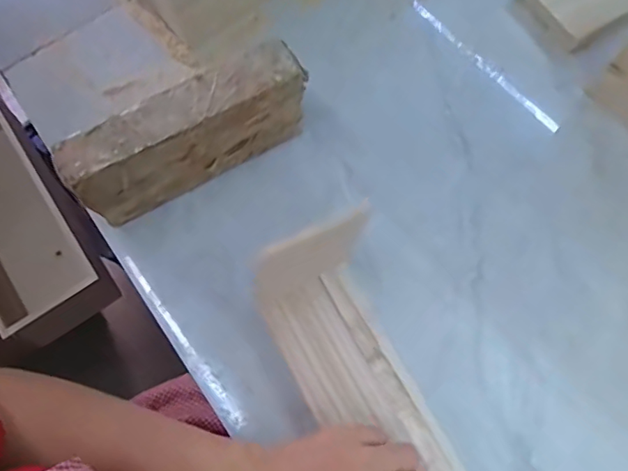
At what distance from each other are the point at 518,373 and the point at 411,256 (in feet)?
0.437

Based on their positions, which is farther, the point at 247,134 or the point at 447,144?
the point at 447,144

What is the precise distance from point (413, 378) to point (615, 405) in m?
0.169

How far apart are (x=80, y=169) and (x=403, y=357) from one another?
29.9 cm

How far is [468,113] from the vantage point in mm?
538

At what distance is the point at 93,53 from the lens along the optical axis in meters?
0.603

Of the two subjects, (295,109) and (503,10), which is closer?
(295,109)

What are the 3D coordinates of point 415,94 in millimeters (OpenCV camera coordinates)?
(101, -141, 542)

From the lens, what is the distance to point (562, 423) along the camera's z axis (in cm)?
44.7

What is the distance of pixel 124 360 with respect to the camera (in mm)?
1149

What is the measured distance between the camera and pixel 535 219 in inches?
19.72

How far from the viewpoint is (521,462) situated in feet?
1.434

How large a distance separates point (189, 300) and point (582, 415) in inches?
13.78

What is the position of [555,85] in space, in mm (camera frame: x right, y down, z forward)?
(243, -152, 548)

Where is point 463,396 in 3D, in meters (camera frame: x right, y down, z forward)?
(0.123, 0.133, 0.449)

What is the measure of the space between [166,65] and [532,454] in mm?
496

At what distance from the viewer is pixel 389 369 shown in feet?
1.475

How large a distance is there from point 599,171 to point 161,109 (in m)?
0.404

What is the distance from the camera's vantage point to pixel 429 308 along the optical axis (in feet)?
1.548

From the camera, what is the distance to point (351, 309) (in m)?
0.461

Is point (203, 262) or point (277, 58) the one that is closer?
point (277, 58)

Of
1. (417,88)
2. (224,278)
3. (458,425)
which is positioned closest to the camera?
(458,425)

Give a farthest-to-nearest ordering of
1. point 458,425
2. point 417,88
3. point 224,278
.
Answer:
point 417,88
point 224,278
point 458,425
